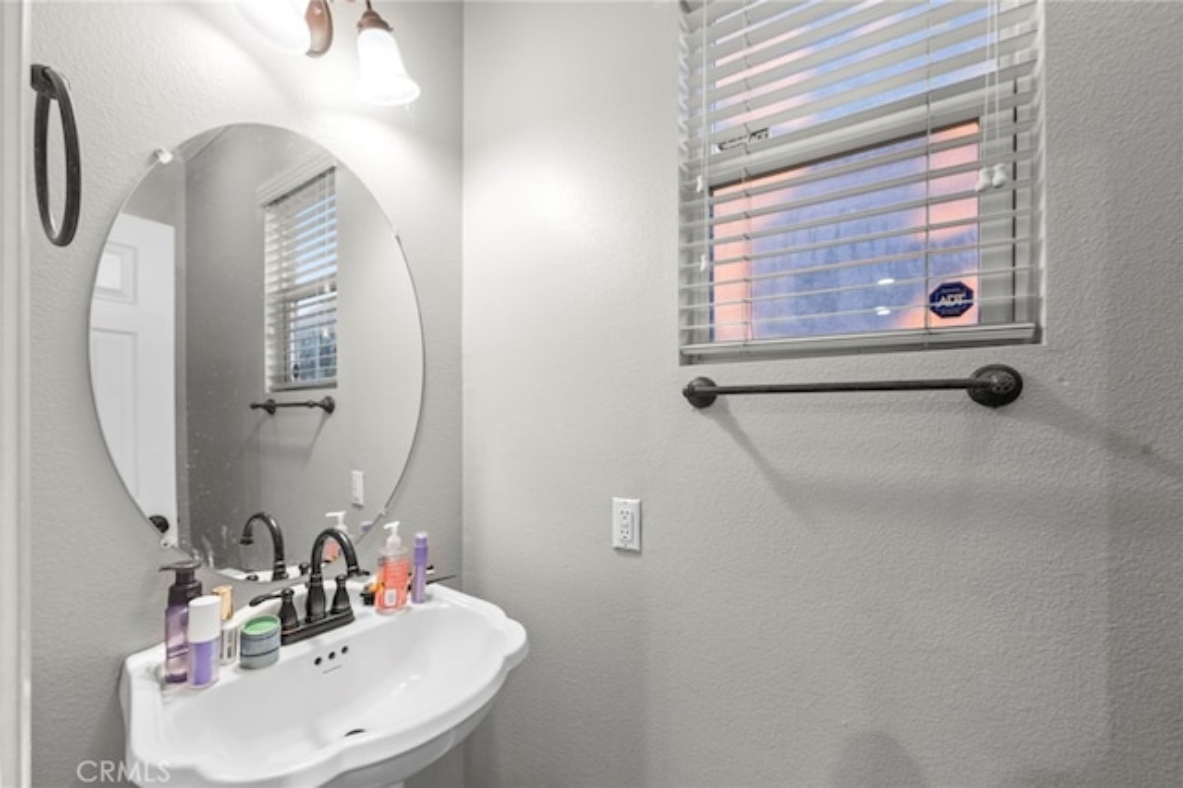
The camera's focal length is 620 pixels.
- camera-nearest of the pink soap bottle located at 392,574 and the clear bottle with pump located at 180,618: clear bottle with pump
- the spot at 317,513 camera range (m): 1.26
- depth order the spot at 871,677 vs the spot at 540,646 - farther: spot at 540,646
- measured depth of the oval mirror located at 254,346 (m): 1.20
- the spot at 154,67 camera depth (m): 1.04
- true distance the oval mirror located at 254,346 to the spot at 317,513 (m): 0.35
